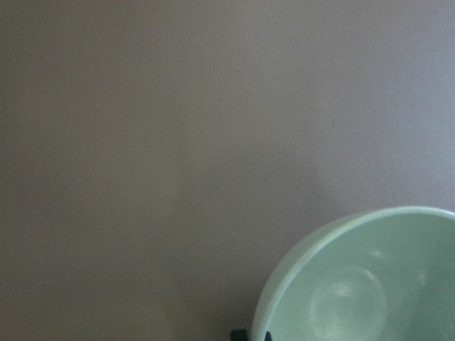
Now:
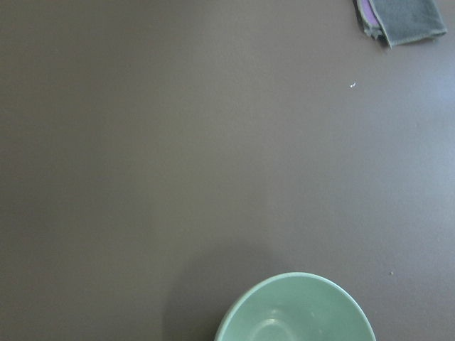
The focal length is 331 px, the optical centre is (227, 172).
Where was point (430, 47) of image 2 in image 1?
out of view
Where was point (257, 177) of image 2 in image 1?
[305, 69]
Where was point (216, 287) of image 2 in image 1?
[246, 212]
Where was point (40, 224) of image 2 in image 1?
[0, 111]
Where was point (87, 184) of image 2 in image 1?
[66, 61]
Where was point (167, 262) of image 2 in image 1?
[178, 174]
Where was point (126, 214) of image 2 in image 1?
[122, 105]
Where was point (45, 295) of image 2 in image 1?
[7, 207]
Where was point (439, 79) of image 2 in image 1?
out of view
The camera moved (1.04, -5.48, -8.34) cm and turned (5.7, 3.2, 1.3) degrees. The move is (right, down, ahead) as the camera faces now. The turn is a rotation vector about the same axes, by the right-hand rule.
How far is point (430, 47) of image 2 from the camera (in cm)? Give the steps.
Match in image 1: out of view, so can't triangulate
Depth ≈ 44.5 cm
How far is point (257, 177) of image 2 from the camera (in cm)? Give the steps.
Match in image 1: (305, 69)
Lens distortion: small
With the camera's turn undone = (305, 69) rotated by (-5.7, -3.2, -1.3) degrees = (282, 104)
Parallax in y = 104 - 177 = -73 px
Pixels from centre = 104 - 172 = -68 px
Depth = (focal length · move down - pixels from centre · move ahead) / parallax = (331 · (-5.48) - (-68) · (-8.34)) / (-73) = (-1813.88 - 567.12) / (-73) = -2381 / (-73) = 32.6 cm
